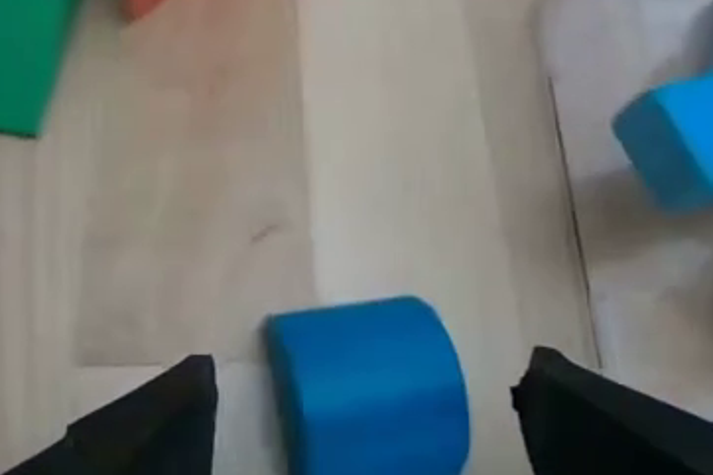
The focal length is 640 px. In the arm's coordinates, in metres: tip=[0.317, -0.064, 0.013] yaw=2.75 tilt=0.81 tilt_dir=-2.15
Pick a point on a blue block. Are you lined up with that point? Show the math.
Blue block: pixel (367, 365)
Going straight down, the gripper lands at: (365, 379)
Gap right in the image ~ 0.000 m
Gap up in the image ~ 0.002 m
Image right, in the arm's axes = (cos(yaw), sin(yaw)) = (cos(2.75), sin(2.75)) = (-0.924, 0.382)
Image up, in the arm's axes = (-sin(yaw), cos(yaw)) = (-0.382, -0.924)
Move = gap right * image right + gap up * image up = 0.000 * (-0.924, 0.382) + 0.002 * (-0.382, -0.924) = (-0.001, -0.002) m
New position = tip + move = (0.317, -0.064) + (-0.001, -0.002) = (0.316, -0.066) m
Distance to move = sqrt((-0.001)**2 + (-0.002)**2) = 0.002 m
Lined up (within 0.02 m)? 0.002 < 0.02, so yes
